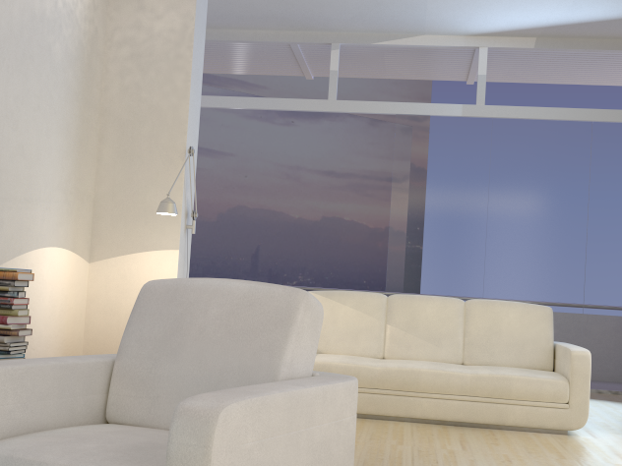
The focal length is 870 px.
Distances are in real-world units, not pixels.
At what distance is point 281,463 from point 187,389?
0.52 m

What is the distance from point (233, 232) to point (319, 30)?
18.1ft

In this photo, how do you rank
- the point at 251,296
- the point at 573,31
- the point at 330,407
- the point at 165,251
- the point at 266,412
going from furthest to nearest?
the point at 573,31, the point at 165,251, the point at 251,296, the point at 330,407, the point at 266,412

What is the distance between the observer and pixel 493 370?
5.91 m

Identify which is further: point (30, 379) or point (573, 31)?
point (573, 31)

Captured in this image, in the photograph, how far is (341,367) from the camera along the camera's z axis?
590cm

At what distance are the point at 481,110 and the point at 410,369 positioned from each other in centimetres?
403

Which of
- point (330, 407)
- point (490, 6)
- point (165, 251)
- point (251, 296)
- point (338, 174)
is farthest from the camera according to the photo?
point (338, 174)

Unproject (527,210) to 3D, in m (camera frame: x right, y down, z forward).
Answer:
(2.21, -0.22, 8.96)

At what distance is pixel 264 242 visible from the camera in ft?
47.4

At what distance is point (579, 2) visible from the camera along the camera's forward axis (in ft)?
26.1

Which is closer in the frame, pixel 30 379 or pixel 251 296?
pixel 30 379

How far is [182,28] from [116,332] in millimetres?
2418

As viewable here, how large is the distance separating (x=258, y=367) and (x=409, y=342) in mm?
3960

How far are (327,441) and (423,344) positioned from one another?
400cm

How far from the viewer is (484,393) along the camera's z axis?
228 inches

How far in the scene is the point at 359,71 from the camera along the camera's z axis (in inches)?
413

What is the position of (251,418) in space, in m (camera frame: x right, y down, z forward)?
(-0.14, 0.45, 2.09)

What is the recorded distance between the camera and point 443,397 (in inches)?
229

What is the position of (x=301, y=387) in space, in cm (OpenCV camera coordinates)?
(-3, 42, 235)

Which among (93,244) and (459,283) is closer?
(93,244)

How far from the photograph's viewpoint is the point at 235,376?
8.49 ft

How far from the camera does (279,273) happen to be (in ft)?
48.0
